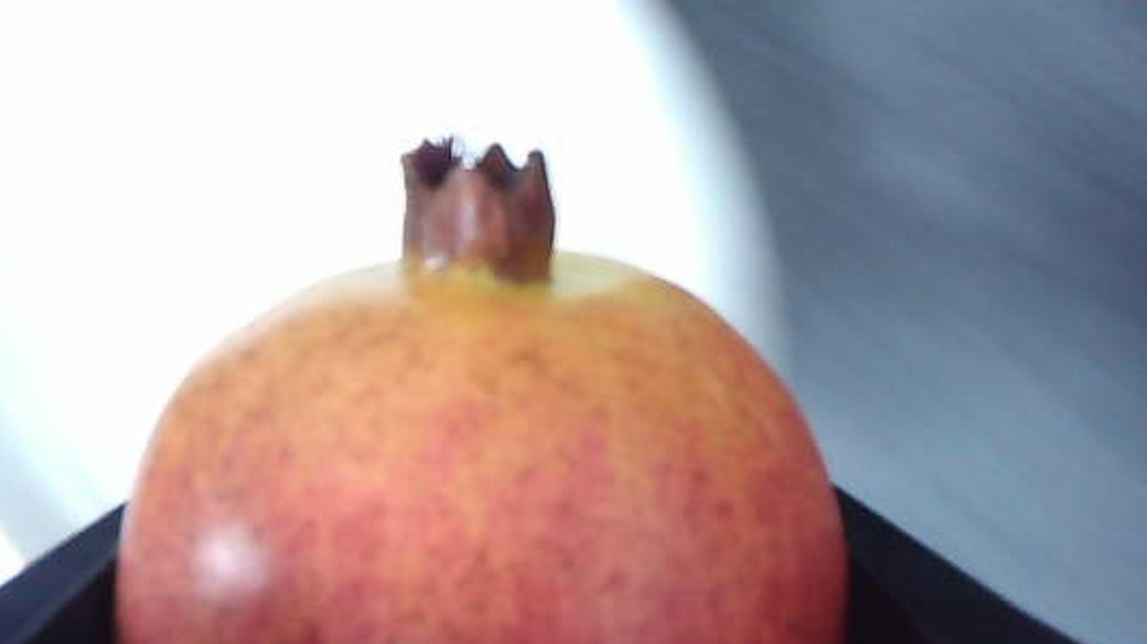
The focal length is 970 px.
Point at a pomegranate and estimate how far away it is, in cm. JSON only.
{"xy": [486, 520], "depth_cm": 6.8}
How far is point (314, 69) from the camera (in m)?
0.203
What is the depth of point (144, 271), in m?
0.230
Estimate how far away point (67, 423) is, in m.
0.239
